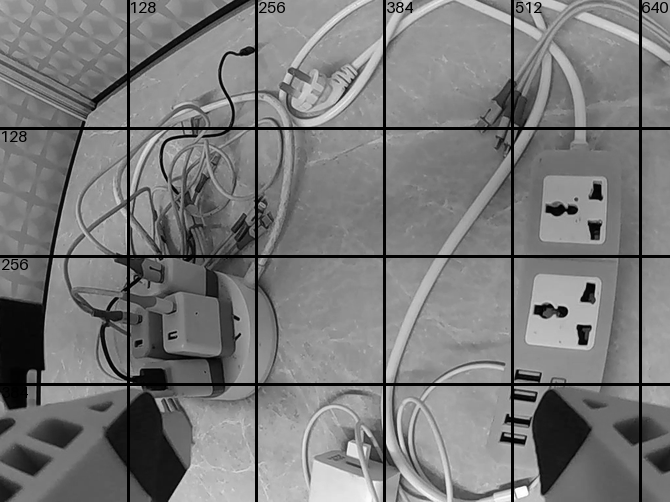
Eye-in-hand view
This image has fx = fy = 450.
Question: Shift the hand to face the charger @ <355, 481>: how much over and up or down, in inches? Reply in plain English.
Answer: Before approaching the charger @ <355, 481>, the arm must first move 0.4 inches to the right and 6.0 inches down.

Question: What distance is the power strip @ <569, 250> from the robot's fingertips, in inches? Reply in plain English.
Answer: The gap from the gripper tips to the power strip @ <569, 250> is around 5.7 inches.

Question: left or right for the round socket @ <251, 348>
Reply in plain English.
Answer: To bring the tool in line with the round socket @ <251, 348>, nudge it left.

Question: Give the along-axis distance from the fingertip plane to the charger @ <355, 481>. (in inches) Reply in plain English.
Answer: The forward offset of the charger @ <355, 481> from the gripper's fingertips along the approach axis is 2.0 inches.

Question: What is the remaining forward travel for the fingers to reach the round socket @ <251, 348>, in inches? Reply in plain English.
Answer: Projected onto the approach axis, the distance from the fingertips to the round socket @ <251, 348> comes to 5.8 inches.

